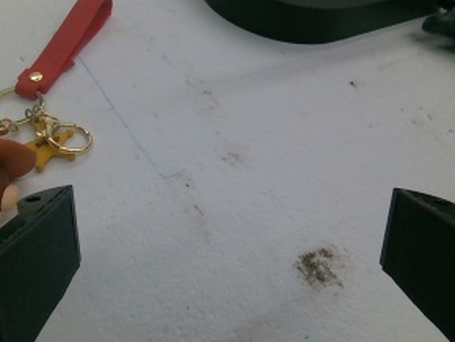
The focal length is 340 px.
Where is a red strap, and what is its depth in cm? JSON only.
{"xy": [66, 44], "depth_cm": 22.1}
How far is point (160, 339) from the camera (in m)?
0.137
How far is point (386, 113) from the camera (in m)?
0.243
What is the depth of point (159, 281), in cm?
15.0
